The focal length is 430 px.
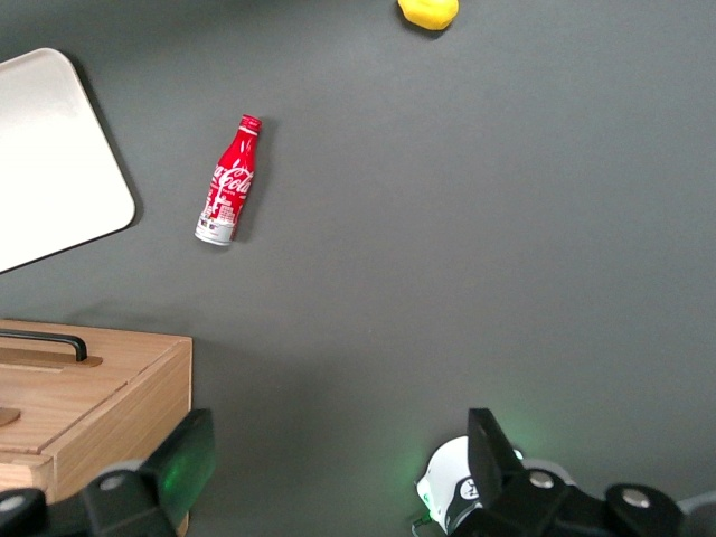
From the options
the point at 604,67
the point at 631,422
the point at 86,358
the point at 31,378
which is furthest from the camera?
the point at 631,422

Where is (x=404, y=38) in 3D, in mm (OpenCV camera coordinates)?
(59, -331, 615)

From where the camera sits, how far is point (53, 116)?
0.633 meters

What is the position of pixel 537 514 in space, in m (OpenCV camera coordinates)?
(0.034, 0.047, 0.082)

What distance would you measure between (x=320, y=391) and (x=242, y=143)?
40.5cm

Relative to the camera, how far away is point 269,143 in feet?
2.111

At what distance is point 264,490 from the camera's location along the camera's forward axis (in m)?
0.744

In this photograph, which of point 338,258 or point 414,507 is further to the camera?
point 414,507

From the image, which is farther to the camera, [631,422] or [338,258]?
[631,422]

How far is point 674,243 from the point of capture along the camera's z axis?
66.9 centimetres

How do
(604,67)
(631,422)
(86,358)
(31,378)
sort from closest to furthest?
(31,378) → (86,358) → (604,67) → (631,422)

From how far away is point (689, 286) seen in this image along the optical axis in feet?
2.237

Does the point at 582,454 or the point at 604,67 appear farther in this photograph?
the point at 582,454

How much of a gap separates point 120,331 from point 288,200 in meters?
0.342

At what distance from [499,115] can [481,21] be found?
0.436 ft

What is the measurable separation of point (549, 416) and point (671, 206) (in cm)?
38.7

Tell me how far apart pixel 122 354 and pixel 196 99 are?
1.257 feet

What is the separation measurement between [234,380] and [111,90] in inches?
19.01

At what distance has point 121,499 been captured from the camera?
0.090m

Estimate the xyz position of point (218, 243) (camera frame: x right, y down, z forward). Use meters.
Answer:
(-0.208, -0.037, 0.622)

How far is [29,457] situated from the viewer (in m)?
0.373

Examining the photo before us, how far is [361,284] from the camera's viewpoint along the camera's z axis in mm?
681

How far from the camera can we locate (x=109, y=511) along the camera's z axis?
8.5 cm
